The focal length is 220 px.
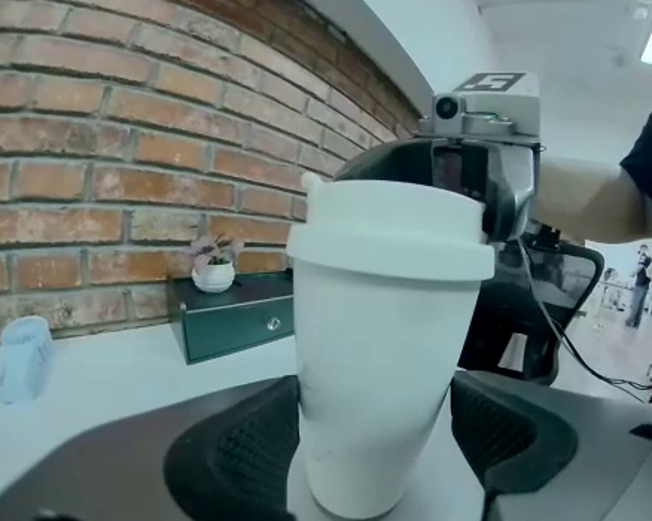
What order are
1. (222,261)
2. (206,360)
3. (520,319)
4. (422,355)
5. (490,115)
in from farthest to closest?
1. (520,319)
2. (222,261)
3. (206,360)
4. (490,115)
5. (422,355)

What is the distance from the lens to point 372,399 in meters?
0.063

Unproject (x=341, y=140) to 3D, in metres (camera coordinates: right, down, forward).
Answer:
(0.032, -0.315, 0.553)

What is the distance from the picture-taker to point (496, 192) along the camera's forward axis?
69mm

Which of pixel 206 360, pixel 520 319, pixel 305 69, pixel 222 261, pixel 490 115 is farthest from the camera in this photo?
pixel 520 319

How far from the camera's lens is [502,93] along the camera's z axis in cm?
10.8

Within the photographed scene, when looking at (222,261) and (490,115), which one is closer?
(490,115)

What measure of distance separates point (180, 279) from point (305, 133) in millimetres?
388

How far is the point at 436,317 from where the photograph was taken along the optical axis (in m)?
0.055

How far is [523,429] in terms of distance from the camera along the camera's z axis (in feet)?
0.116

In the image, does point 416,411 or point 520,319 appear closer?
point 416,411

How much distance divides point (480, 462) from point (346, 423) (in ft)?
0.167

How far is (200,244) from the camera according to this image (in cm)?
30.7

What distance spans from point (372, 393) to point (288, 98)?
53.8 centimetres

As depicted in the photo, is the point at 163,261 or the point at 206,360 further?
the point at 163,261

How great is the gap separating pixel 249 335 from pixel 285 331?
0.059 metres

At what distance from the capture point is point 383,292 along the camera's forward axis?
5.4cm

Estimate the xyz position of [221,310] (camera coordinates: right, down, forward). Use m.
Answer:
(-0.134, 0.062, 0.278)

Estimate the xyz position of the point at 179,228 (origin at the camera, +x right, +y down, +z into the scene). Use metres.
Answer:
(-0.241, -0.052, 0.348)

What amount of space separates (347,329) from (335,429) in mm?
44

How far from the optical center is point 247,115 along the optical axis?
0.383 m

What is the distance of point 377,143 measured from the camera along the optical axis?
65.1 cm

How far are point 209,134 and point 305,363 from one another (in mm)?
416
